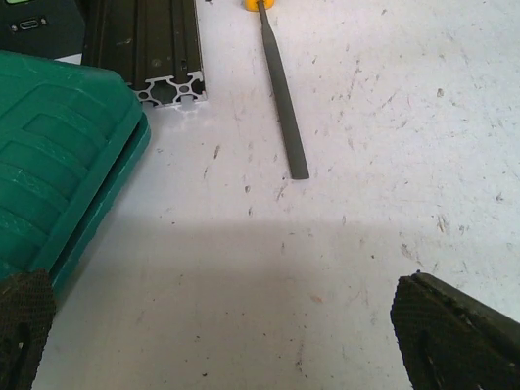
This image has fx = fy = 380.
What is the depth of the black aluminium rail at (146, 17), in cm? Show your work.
True span ≈ 6.1 cm
Edge pixels: (86, 24), (196, 13)
Span in pixels = sqrt((196 - 86)^2 + (24 - 13)^2) = 111 px
Depth = focal length * true span / span in pixels = 380 * 6.1 / 111 = 20.9 cm
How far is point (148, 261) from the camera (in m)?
0.149
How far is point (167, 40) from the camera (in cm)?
19.2
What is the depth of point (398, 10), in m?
0.213
